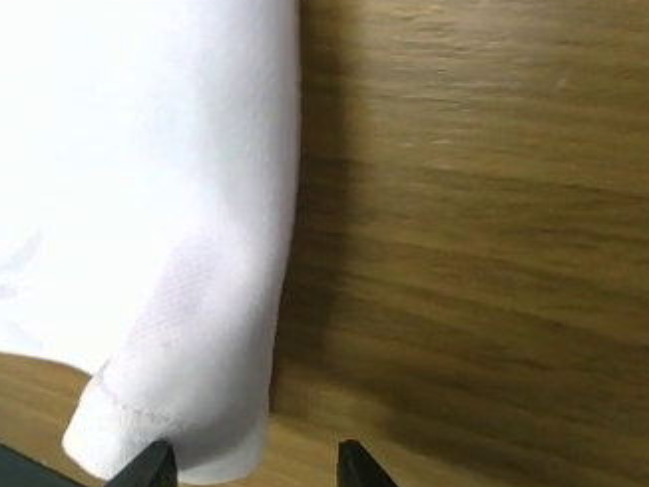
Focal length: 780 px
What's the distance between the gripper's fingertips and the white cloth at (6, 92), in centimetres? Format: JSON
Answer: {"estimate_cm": 8.4}
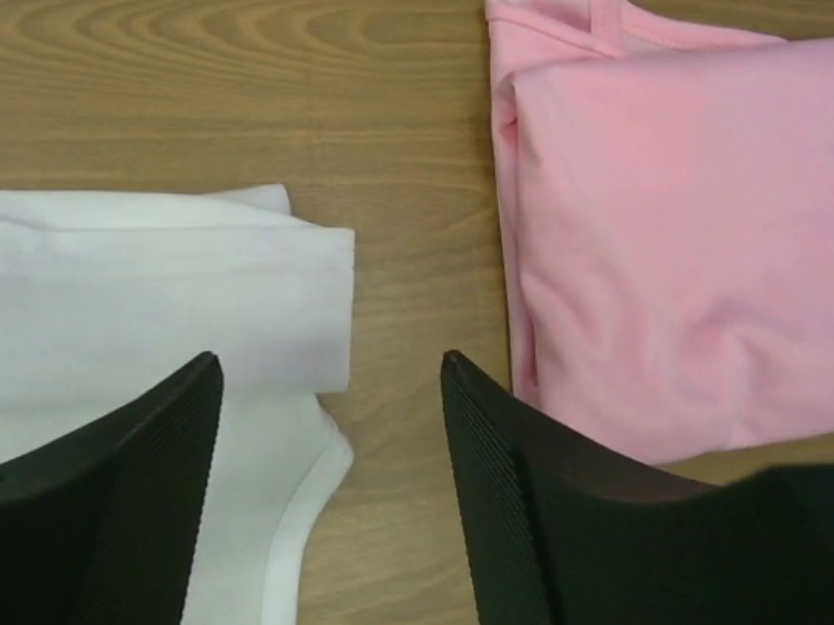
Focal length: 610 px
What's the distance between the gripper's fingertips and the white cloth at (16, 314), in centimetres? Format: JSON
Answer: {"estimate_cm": 13.6}
